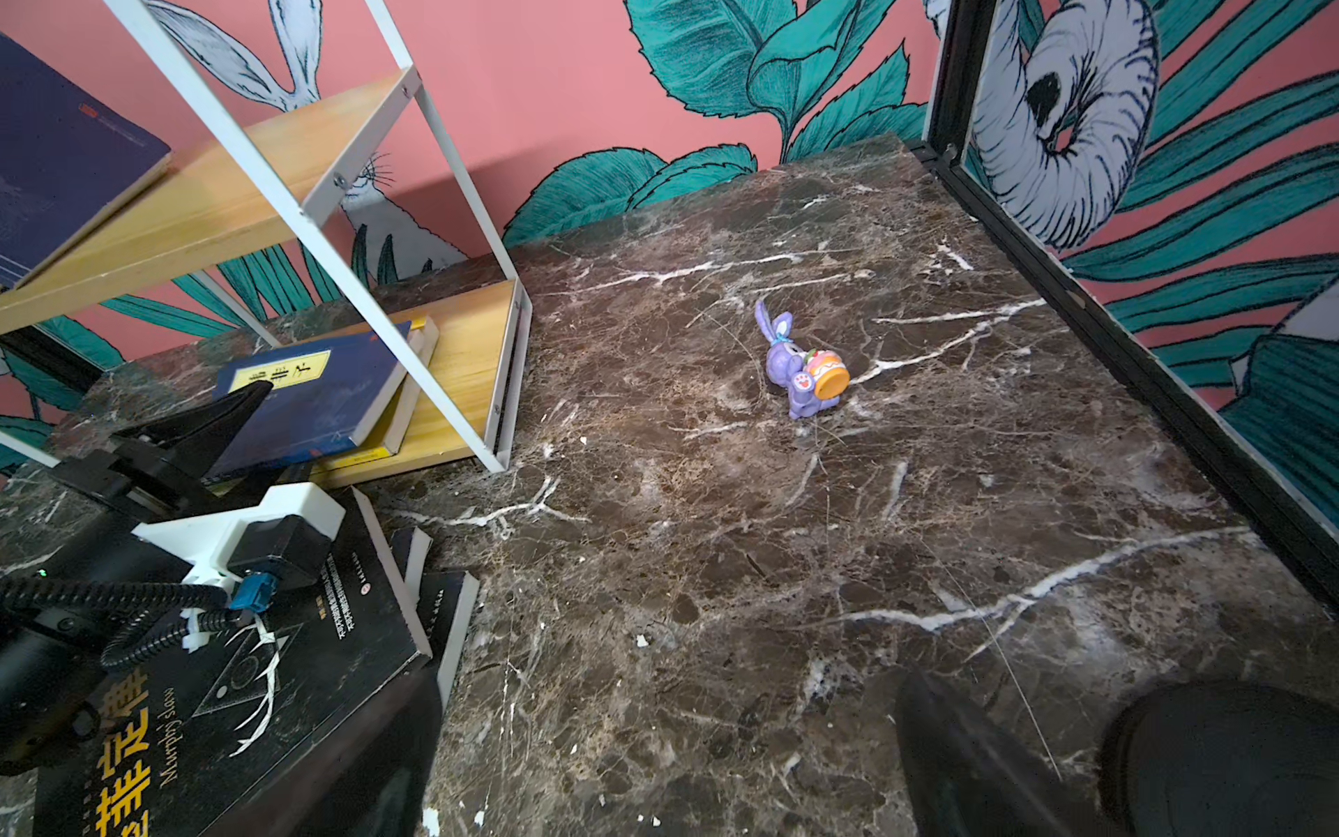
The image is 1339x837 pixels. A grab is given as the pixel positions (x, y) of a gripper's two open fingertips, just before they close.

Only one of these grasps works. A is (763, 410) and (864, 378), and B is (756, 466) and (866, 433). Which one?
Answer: A

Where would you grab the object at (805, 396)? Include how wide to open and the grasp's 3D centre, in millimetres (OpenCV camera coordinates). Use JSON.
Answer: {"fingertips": [[744, 389], [863, 379]], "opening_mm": 85, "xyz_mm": [104, -31, 347]}

